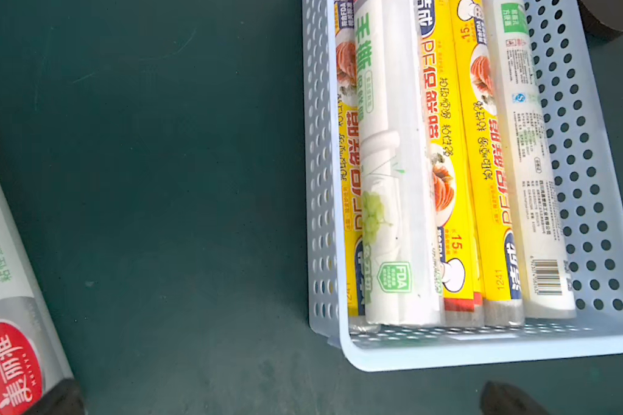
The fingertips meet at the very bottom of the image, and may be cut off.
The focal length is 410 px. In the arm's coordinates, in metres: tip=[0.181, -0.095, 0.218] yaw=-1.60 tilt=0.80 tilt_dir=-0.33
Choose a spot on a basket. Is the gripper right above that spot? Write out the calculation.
Basket: at (589, 198)
Going straight down, the gripper lands at: (203, 341)
Offset right in the picture ≈ 0.312 m
Offset up in the picture ≈ 0.104 m
Picture right, in the arm's axes = (cos(yaw), sin(yaw)) = (cos(-1.60), sin(-1.60)) = (-0.029, -1.000)
Picture up, in the arm's axes = (-sin(yaw), cos(yaw)) = (1.000, -0.029)
Move = offset right · picture right + offset up · picture up = 0.312 · (-0.029, -1.000) + 0.104 · (1.000, -0.029) = (0.095, -0.315) m
Goal = tip + move = (0.181, -0.095) + (0.095, -0.315) = (0.276, -0.410) m
Length of the move = √(0.095² + (-0.315)²) = 0.329 m
Lined up (within 0.02 m)? 0.329 ≥ 0.02, so no
